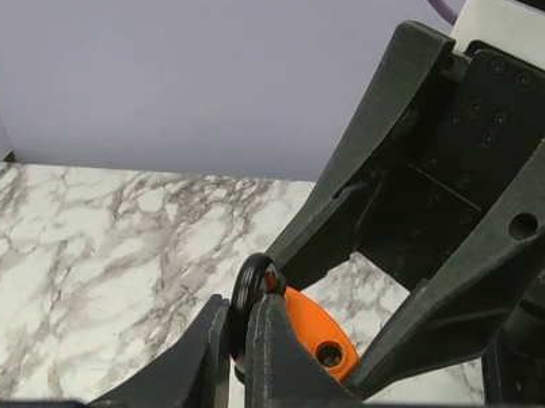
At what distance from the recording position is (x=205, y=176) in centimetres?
79.6

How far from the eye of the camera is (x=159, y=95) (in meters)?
0.792

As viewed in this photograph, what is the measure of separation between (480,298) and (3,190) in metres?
0.797

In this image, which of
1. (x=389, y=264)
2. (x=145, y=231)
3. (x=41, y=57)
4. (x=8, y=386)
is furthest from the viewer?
(x=41, y=57)

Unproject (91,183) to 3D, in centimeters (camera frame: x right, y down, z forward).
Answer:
(-27.4, -3.0, 80.5)

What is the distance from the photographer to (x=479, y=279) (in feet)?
0.552

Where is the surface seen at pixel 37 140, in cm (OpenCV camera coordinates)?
(-39.6, -10.7, 89.8)

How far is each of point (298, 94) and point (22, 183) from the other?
0.446 meters

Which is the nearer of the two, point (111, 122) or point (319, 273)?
point (319, 273)

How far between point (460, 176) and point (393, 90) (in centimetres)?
4.3

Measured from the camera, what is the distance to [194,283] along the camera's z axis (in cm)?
61.7

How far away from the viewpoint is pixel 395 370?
0.564 ft

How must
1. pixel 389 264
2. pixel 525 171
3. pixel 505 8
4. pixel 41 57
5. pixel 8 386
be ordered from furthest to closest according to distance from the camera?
1. pixel 41 57
2. pixel 8 386
3. pixel 389 264
4. pixel 505 8
5. pixel 525 171

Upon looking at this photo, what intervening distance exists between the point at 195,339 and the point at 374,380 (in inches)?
3.22

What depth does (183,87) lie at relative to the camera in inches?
30.52

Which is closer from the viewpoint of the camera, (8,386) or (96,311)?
(8,386)

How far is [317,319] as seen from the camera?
0.170 m

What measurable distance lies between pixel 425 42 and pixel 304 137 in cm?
58.7

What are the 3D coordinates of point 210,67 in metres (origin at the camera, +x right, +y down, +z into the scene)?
(-0.085, -0.188, 0.747)

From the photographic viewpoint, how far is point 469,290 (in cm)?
17.0

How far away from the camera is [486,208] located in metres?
0.203

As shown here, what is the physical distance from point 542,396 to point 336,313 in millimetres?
208

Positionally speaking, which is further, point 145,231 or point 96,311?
point 145,231
